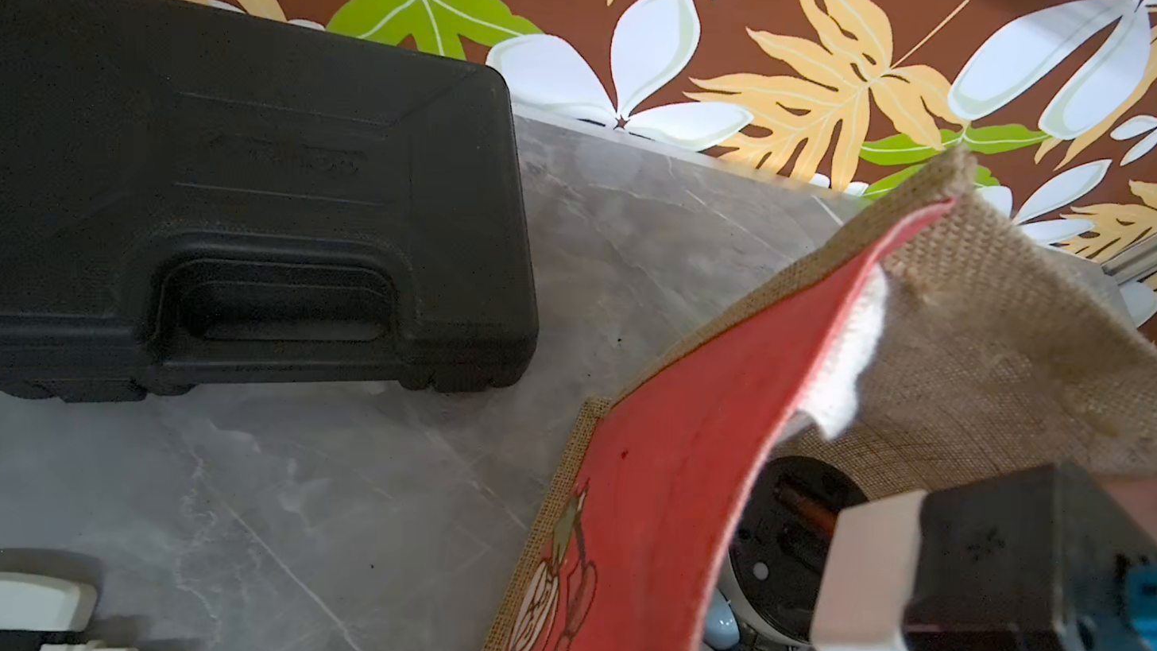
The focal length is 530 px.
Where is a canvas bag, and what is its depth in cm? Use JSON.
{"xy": [1012, 375], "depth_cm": 17.2}
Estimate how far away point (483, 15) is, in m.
0.386
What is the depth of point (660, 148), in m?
0.475
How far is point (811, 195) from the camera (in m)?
0.519
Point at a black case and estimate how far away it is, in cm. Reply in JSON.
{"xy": [234, 196], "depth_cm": 24.6}
